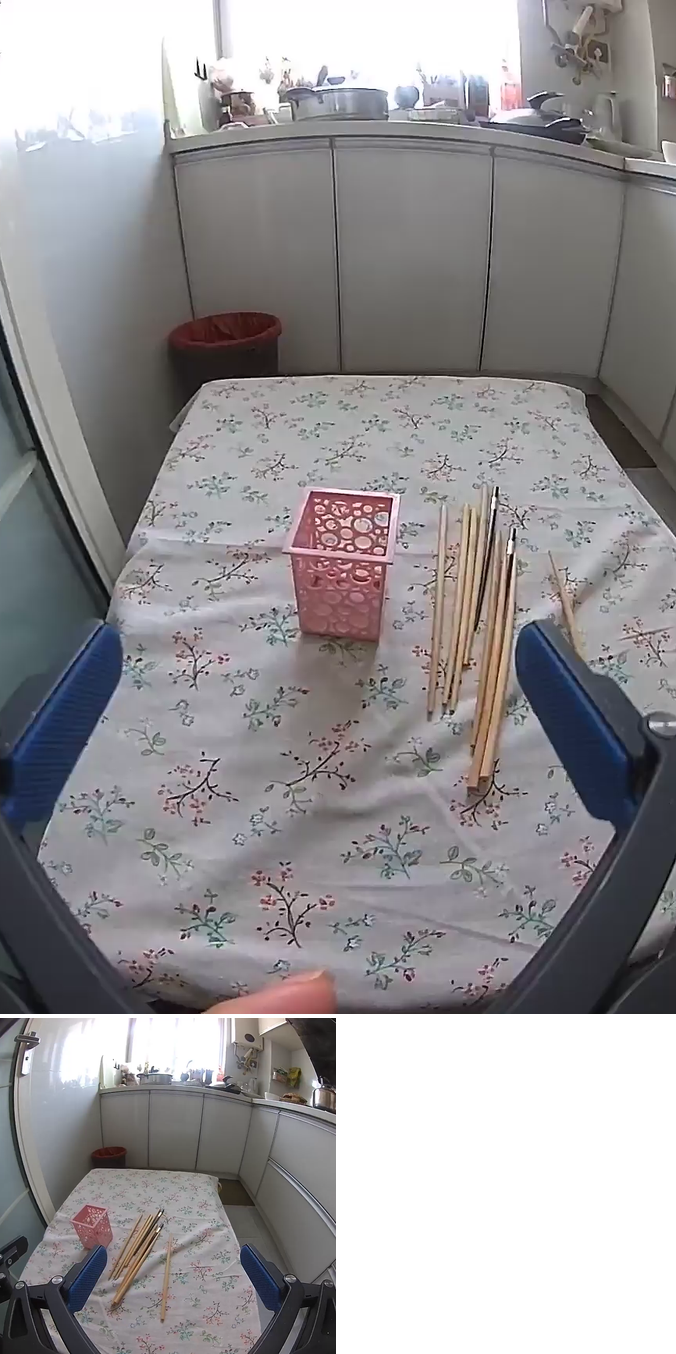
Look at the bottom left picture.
Judging by eye, the floral tablecloth at column 191, row 1289 is 29 cm from the camera.
From the lens, the point at column 176, row 1282 is about 31 cm away.
Looking through the camera, the point at column 240, row 1091 is about 109 cm away.
Of the point at column 165, row 1153 and the point at column 89, row 1324, the one farther from the camera is the point at column 165, row 1153.
Seen from the camera, the point at column 231, row 1203 lies at a depth of 110 cm.
Between the point at column 191, row 1325 and the point at column 83, row 1173, the nearer to the camera turns out to be the point at column 191, row 1325.
Taking depth into account, the floral tablecloth at column 191, row 1289 and the point at column 176, row 1282 are 4 cm apart.
